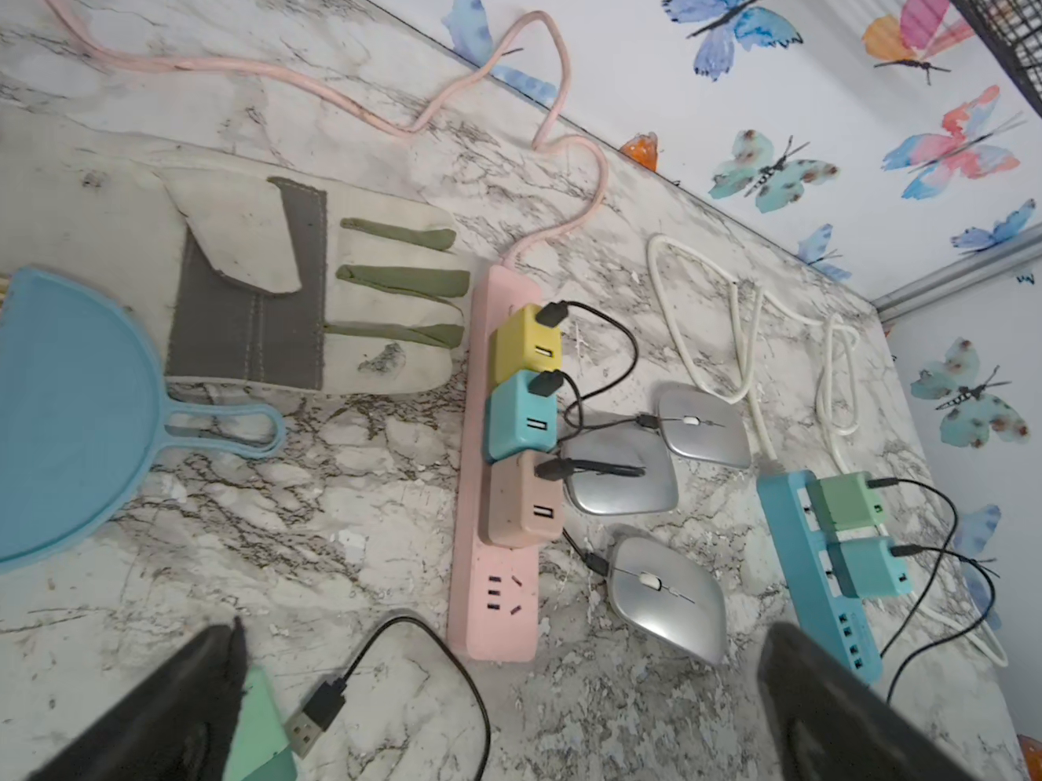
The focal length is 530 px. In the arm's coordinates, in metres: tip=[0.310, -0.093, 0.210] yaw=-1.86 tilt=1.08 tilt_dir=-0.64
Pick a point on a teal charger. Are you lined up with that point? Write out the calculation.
Teal charger: pixel (523, 403)
Going straight down, the gripper lands at: (259, 653)
Gap right in the picture ≈ 0.096 m
Gap up in the picture ≈ 0.109 m
Picture right, in the arm's axes = (cos(yaw), sin(yaw)) = (cos(-1.86), sin(-1.86)) = (-0.285, -0.958)
Picture up, in the arm's axes = (-sin(yaw), cos(yaw)) = (0.958, -0.285)
Move = gap right × picture right + gap up × picture up = 0.096 × (-0.285, -0.958) + 0.109 × (0.958, -0.285) = (0.077, -0.123) m
Goal = tip + move = (0.310, -0.093) + (0.077, -0.123) = (0.387, -0.216) m
Distance to move = √(0.077² + (-0.123)²) = 0.145 m
Lined up (within 0.02 m)? 0.145 ≥ 0.02, so no
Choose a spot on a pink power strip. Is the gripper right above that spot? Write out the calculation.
Pink power strip: pixel (492, 599)
Going straight down, the gripper lands at: (259, 653)
Gap right in the picture ≈ 0.107 m
Gap up in the picture ≈ 0.023 m
Picture right, in the arm's axes = (cos(yaw), sin(yaw)) = (cos(-1.86), sin(-1.86)) = (-0.285, -0.958)
Picture up, in the arm's axes = (-sin(yaw), cos(yaw)) = (0.958, -0.285)
Move = gap right × picture right + gap up × picture up = 0.107 × (-0.285, -0.958) + 0.023 × (0.958, -0.285) = (-0.008, -0.109) m
Goal = tip + move = (0.310, -0.093) + (-0.008, -0.109) = (0.302, -0.202) m
Distance to move = √((-0.008)² + (-0.109)²) = 0.109 m
Lined up (within 0.02 m)? 0.109 ≥ 0.02, so no
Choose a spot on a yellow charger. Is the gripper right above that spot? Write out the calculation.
Yellow charger: pixel (523, 344)
Going straight down, the gripper lands at: (259, 653)
Gap right in the picture ≈ 0.098 m
Gap up in the picture ≈ 0.144 m
Picture right, in the arm's axes = (cos(yaw), sin(yaw)) = (cos(-1.86), sin(-1.86)) = (-0.285, -0.958)
Picture up, in the arm's axes = (-sin(yaw), cos(yaw)) = (0.958, -0.285)
Move = gap right × picture right + gap up × picture up = 0.098 × (-0.285, -0.958) + 0.144 × (0.958, -0.285) = (0.110, -0.135) m
Goal = tip + move = (0.310, -0.093) + (0.110, -0.135) = (0.420, -0.228) m
Distance to move = √(0.110² + (-0.135)²) = 0.174 m
Lined up (within 0.02 m)? 0.174 ≥ 0.02, so no
